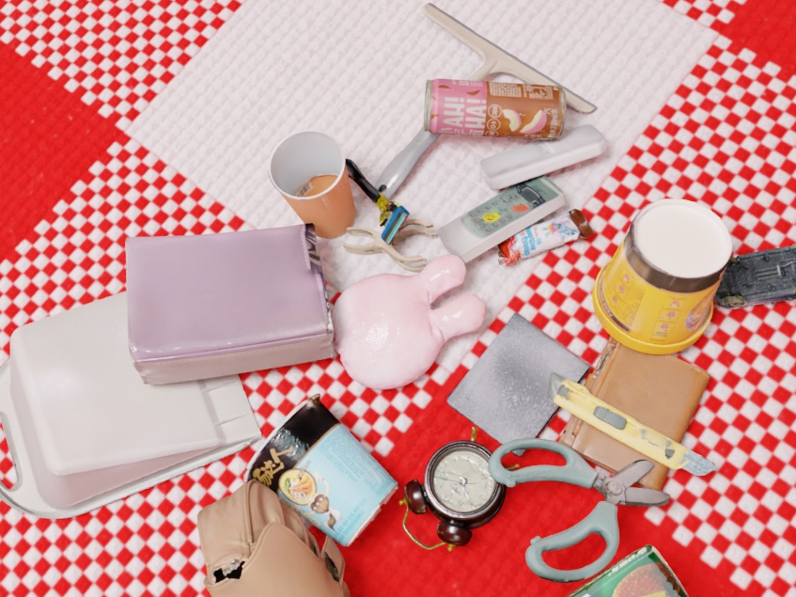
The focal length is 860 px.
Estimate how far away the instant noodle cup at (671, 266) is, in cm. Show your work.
Endpoints: (701, 203), (629, 348)
Actual span ≈ 15.6 cm
Span in pixels = √((701 − 629)² + (348 − 203)²) = 162 px
Depth = focal length × actual span / span in pixels = 860 × 15.6 / 162 = 82.8 cm
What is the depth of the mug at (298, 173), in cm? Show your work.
Endpoints: (317, 132), (318, 236)
Actual span ≈ 11.0 cm
Span in pixels = √((318 − 317)² + (236 − 132)²) = 104 px
Depth = focal length × actual span / span in pixels = 860 × 11.0 / 104 = 91.0 cm
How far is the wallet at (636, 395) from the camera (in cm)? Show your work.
Endpoints: (662, 356), (610, 472)
Actual span ≈ 12.5 cm
Span in pixels = √((662 − 610)² + (472 − 356)²) = 127 px
Depth = focal length × actual span / span in pixels = 860 × 12.5 / 127 = 84.6 cm
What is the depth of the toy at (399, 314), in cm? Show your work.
Endpoints: (343, 366), (480, 298)
Actual span ≈ 15.8 cm
Span in pixels = √((480 − 343)² + (366 − 298)²) = 153 px
Depth = focal length × actual span / span in pixels = 860 × 15.8 / 153 = 88.8 cm
